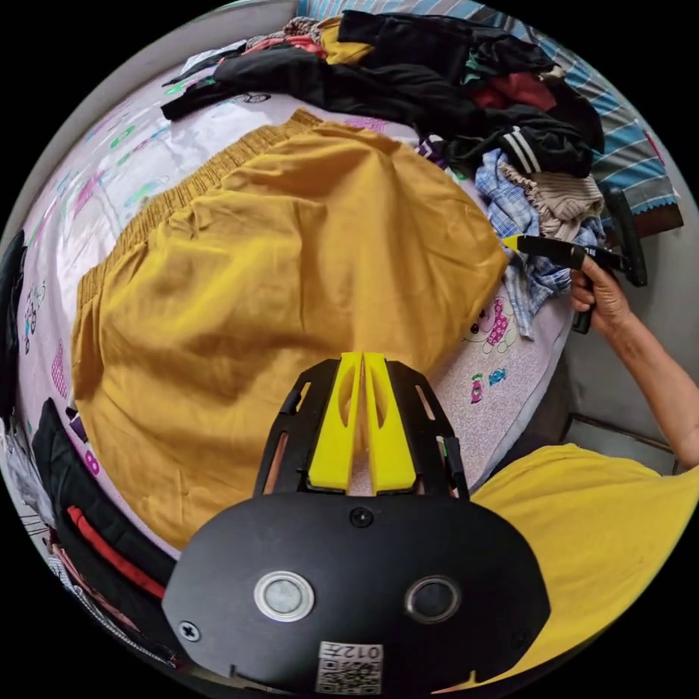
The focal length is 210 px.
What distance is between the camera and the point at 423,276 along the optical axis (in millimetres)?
314

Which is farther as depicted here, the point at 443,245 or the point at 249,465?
the point at 443,245

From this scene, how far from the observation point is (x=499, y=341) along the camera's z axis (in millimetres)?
400

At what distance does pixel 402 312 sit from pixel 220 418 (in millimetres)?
273

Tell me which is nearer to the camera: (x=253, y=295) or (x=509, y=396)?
(x=253, y=295)

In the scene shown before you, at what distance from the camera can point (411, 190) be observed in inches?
12.86

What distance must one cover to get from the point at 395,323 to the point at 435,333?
0.260 feet

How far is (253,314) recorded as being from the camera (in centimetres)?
24.2

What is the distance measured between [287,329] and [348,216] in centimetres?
19.4

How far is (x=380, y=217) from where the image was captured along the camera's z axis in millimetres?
282

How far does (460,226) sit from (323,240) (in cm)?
28.4

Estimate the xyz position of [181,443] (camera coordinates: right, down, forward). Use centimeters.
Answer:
(-21.5, 11.7, 20.0)

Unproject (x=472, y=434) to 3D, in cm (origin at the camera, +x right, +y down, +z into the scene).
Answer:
(25.5, 17.4, 36.9)

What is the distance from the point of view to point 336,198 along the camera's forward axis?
283 millimetres

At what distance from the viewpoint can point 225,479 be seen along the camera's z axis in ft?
0.72

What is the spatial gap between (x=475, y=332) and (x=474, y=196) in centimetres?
40.0

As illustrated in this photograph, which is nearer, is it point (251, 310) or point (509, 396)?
point (251, 310)

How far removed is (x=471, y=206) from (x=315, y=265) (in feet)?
1.24

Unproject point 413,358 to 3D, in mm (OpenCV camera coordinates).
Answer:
(90, 13, 286)

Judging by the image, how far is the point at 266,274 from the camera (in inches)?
9.95

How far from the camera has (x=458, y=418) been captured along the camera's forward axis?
36.5cm
